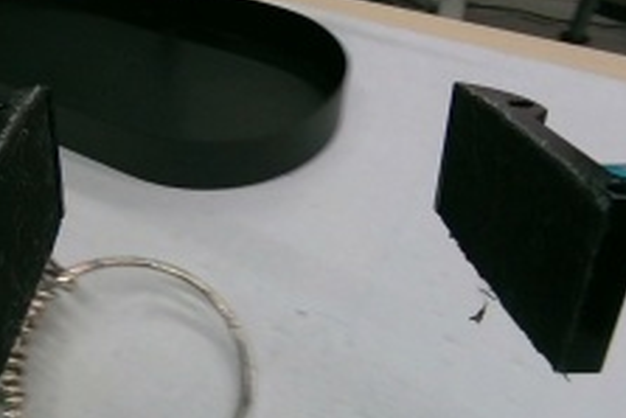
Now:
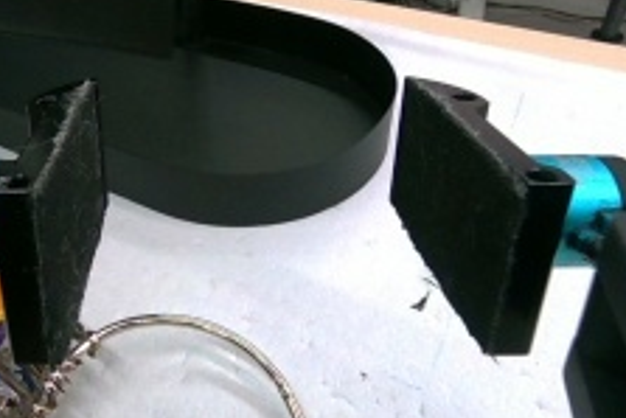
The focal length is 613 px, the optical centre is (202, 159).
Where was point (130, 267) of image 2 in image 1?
[102, 222]
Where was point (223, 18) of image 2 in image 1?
[200, 6]
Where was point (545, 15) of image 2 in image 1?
[523, 17]
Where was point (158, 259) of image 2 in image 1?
[129, 215]
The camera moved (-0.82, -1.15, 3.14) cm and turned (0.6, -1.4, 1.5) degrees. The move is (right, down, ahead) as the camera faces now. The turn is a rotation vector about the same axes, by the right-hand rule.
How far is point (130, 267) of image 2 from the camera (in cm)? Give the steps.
Match in image 1: (102, 222)
Lens distortion: small
Corrected for the turn = (102, 222) rotated by (-0.6, 1.4, -1.5) degrees = (119, 231)
Parallax in y = 231 − 267 = -36 px
Pixels from centre = 231 − 159 = 72 px
Depth = (focal length × move down − pixels from centre × move ahead) ÷ parallax = (613 × (-1.15) − 72 × 3.14) ÷ (-36) = (-704.95 − 226.08) ÷ (-36) = -931.03 ÷ (-36) = 25.9 cm
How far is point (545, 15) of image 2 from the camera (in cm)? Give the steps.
Match in image 1: (523, 17)
Lens distortion: small
Corrected for the turn = (523, 17) rotated by (-0.6, 1.4, -1.5) degrees = (538, 13)
Parallax in x = 538 − 545 = -7 px, too small to triangulate
Depth by eye ≈ 176.3 cm
